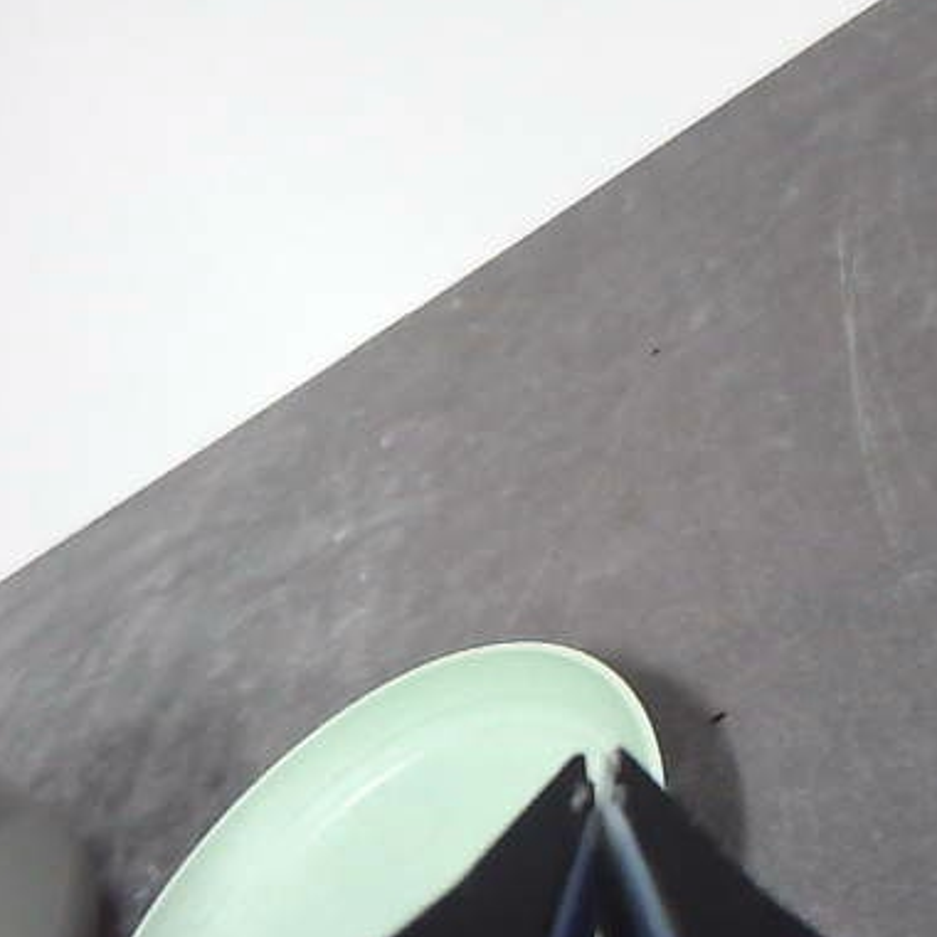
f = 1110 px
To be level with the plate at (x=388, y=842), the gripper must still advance 18 cm.
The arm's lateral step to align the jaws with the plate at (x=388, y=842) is 7 cm to the left.
